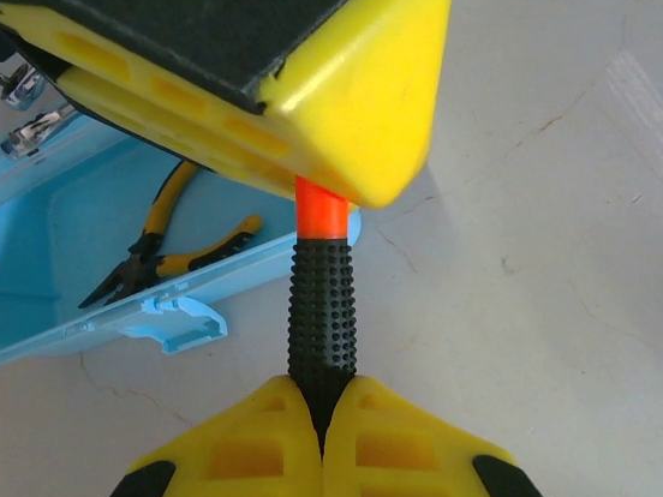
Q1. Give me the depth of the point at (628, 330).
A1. 9.1 in

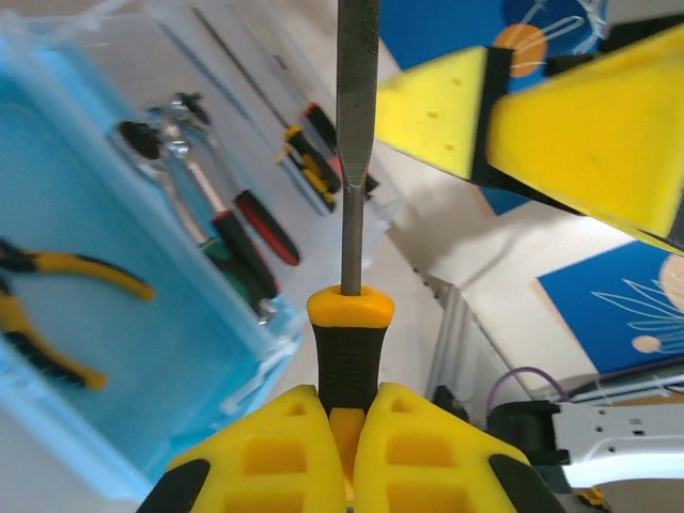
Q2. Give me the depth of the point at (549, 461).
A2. 14.9 in

